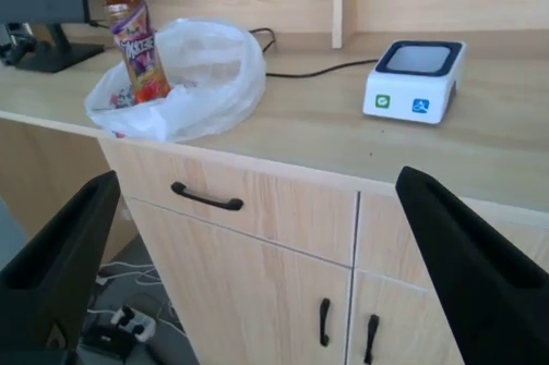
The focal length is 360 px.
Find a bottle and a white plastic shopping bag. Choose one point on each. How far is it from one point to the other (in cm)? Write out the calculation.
Bottle: pixel (134, 43), depth ≈ 50.3 cm
White plastic shopping bag: pixel (210, 52), depth ≈ 67.2 cm
Offset across the image ≈ 10.8 cm
Depth offset = 67.2 - 50.3 = 16.9 cm
Total distance = sqrt(offset across the image^2 + depth offset^2) = sqrt(10.8^2 + 16.9^2) = 20.1 cm
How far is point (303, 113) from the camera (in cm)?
51.1
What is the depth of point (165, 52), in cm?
65.9
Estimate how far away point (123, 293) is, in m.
1.504
